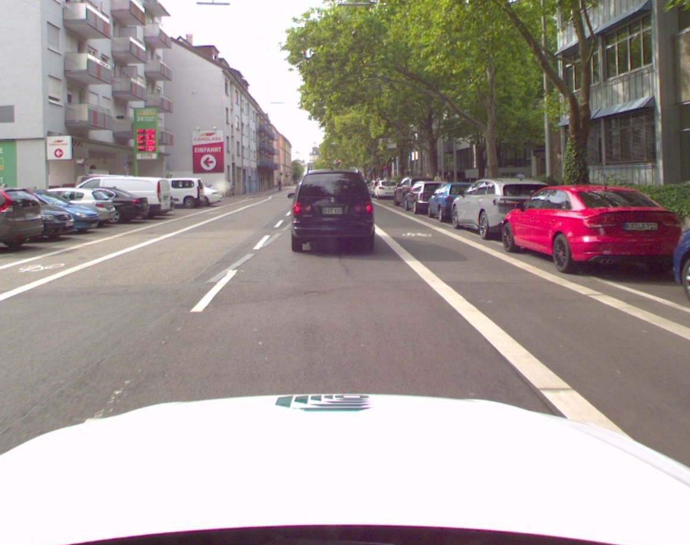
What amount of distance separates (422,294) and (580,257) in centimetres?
316

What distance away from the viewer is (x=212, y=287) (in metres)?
8.04

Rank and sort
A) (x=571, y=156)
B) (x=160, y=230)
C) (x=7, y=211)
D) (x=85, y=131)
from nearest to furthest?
(x=7, y=211) → (x=160, y=230) → (x=571, y=156) → (x=85, y=131)

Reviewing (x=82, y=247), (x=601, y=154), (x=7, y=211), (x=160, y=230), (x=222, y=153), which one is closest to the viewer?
(x=7, y=211)

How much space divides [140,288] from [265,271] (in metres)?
2.02

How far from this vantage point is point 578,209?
9315 mm

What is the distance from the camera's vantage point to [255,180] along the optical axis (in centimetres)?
7740

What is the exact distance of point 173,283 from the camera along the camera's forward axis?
8489 mm

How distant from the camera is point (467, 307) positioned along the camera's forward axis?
6938mm

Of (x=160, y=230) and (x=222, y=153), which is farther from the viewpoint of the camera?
(x=222, y=153)

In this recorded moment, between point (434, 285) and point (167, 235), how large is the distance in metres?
10.7

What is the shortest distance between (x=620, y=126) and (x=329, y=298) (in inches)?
891

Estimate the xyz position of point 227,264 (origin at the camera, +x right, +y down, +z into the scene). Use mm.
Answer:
(-2121, -165, 10218)

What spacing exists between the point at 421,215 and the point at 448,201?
3.91 metres

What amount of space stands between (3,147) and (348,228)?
82.5ft

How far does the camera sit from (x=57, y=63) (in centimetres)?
2907

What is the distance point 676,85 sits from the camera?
71.0ft

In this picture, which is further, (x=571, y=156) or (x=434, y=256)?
(x=571, y=156)

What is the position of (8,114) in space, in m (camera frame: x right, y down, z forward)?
(-17.39, -7.95, 27.70)

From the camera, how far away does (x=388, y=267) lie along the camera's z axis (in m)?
9.92

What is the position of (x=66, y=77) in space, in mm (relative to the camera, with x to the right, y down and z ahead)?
(-15773, -10794, 30155)

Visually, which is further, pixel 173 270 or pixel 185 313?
pixel 173 270

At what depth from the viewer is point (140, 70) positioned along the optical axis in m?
43.2
